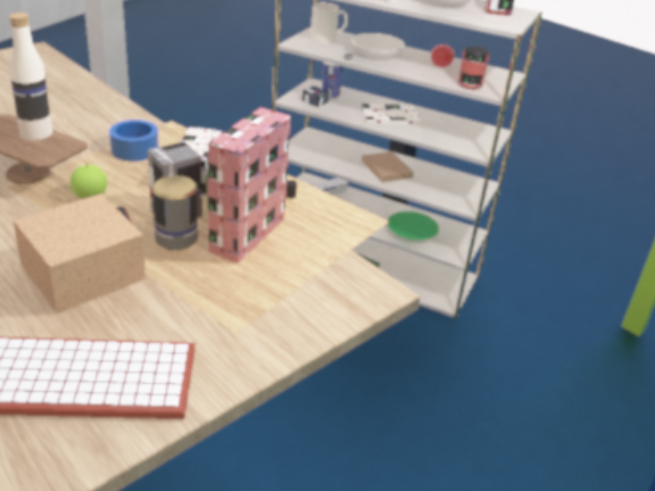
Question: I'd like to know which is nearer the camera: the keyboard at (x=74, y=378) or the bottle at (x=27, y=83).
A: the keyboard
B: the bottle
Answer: A

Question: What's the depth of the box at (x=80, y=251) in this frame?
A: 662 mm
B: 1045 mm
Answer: B

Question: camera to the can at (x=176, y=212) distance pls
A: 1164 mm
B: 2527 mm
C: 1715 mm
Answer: A

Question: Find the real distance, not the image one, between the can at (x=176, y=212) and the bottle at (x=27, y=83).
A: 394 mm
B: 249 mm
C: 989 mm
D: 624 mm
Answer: A

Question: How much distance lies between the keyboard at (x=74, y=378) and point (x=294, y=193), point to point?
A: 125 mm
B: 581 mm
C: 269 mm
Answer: B

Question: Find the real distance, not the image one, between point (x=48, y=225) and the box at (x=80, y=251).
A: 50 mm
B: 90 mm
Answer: B

